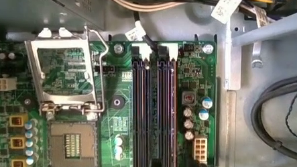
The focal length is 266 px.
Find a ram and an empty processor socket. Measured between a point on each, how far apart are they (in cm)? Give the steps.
Ram: pixel (172, 122), depth ~ 20.7 cm
Empty processor socket: pixel (70, 144), depth ~ 21.9 cm
Difference across the image ~ 8.6 cm
Depth difference = 21.9 - 20.7 = 1.2 cm
Total distance = sqrt(difference across the image**2 + depth difference**2) = sqrt(8.6**2 + 1.2**2) = 8.7 cm
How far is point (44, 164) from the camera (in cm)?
22.1
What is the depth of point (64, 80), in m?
0.216
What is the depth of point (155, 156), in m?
0.212
